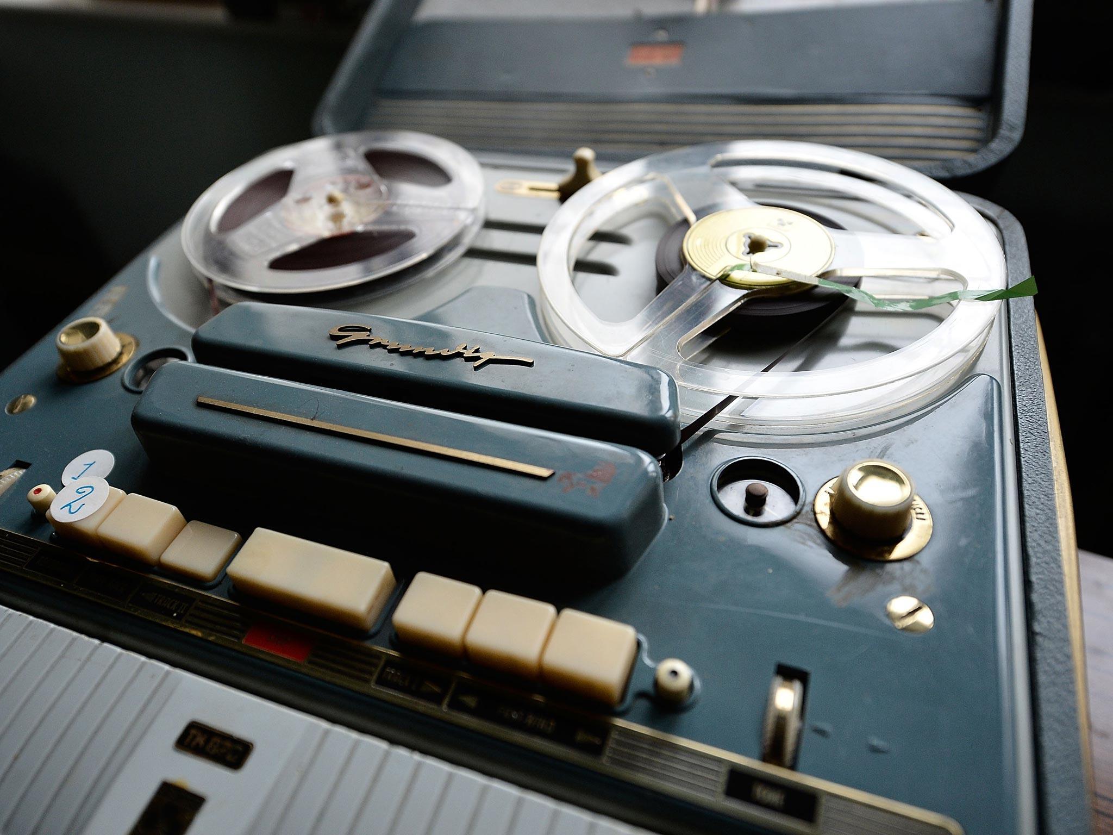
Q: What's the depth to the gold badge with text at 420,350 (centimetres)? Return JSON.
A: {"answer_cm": 42.0}
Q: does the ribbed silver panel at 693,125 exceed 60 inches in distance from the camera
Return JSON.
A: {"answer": false}
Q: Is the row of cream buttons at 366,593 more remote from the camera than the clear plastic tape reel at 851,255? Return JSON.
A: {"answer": false}
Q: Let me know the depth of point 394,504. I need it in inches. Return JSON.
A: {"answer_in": 15.3}
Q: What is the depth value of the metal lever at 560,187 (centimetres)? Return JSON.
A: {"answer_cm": 53.3}
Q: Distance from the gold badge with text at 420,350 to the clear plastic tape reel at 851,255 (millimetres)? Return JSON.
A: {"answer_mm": 165}
